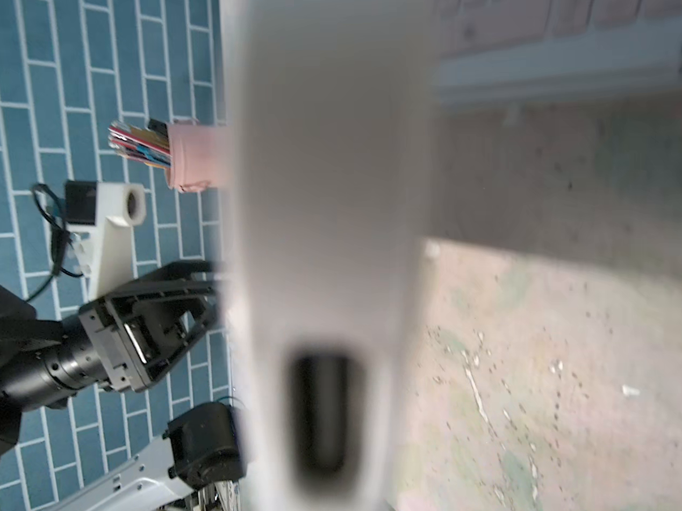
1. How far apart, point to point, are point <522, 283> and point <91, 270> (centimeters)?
27
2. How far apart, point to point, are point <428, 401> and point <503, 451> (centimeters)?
6
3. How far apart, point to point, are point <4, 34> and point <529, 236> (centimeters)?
73
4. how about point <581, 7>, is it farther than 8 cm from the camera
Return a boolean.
True
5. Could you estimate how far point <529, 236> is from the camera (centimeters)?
20
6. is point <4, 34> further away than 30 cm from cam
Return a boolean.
True
